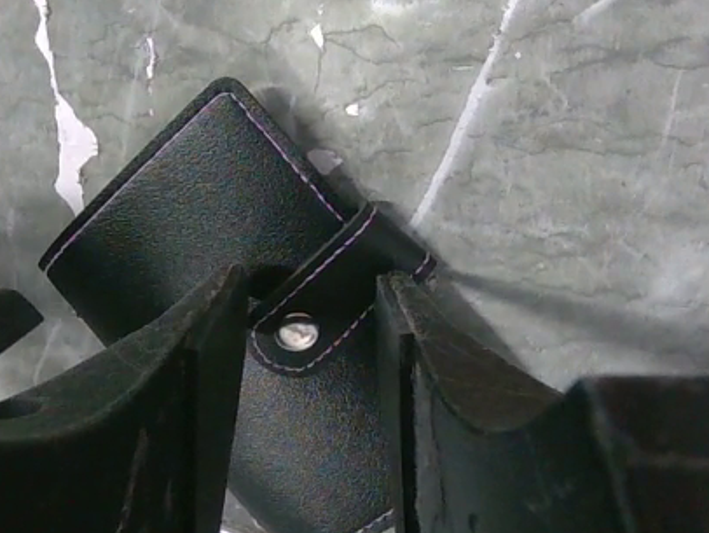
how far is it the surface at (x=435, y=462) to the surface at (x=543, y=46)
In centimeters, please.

8.4

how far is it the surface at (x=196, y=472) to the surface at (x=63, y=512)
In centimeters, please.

5.2

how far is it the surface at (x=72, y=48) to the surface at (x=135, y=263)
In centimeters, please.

6.4

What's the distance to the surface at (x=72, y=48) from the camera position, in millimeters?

176

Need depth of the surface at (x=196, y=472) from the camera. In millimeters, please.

107

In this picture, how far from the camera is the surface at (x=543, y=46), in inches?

5.0

